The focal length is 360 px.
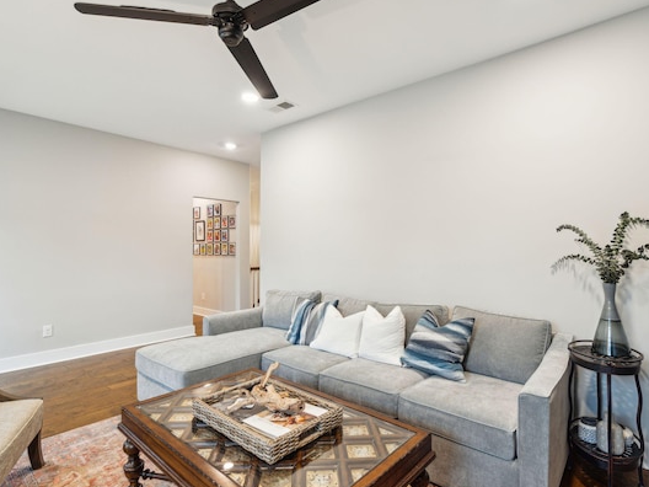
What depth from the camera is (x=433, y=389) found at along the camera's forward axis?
2.11 metres

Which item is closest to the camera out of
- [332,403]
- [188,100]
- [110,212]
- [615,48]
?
[332,403]

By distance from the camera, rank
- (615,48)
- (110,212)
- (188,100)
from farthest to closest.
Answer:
(110,212) → (188,100) → (615,48)

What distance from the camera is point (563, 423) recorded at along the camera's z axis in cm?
199

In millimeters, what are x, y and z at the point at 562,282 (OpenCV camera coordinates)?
(1609, 262, 2422)

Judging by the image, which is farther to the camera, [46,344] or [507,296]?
[46,344]

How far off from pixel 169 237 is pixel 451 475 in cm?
459

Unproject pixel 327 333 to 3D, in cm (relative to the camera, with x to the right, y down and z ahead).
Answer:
(3, 74, 295)

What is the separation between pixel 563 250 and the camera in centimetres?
243

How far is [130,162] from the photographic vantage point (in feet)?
15.7

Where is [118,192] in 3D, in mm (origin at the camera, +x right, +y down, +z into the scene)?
(-2646, -656, 4683)

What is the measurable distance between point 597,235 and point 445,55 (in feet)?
5.43

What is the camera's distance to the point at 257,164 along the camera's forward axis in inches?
250

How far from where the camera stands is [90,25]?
2373 millimetres

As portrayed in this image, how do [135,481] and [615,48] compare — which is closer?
[135,481]

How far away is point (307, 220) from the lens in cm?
402

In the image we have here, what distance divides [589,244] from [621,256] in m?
0.19

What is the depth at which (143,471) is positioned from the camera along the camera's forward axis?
174cm

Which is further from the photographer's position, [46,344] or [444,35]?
[46,344]

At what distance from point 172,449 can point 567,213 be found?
2.65m

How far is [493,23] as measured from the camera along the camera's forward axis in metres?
2.34

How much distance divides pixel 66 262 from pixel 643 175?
541 cm

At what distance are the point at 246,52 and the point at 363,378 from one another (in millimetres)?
2031
